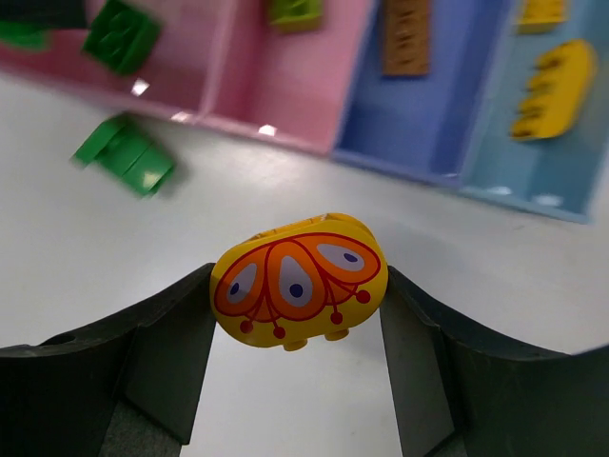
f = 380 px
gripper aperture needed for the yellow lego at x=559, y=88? Somewhere near 3.8 centimeters.
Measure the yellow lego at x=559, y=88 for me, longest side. It measures roughly 6.4 centimeters.
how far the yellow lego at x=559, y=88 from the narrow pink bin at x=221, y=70 It's about 20.8 centimeters.
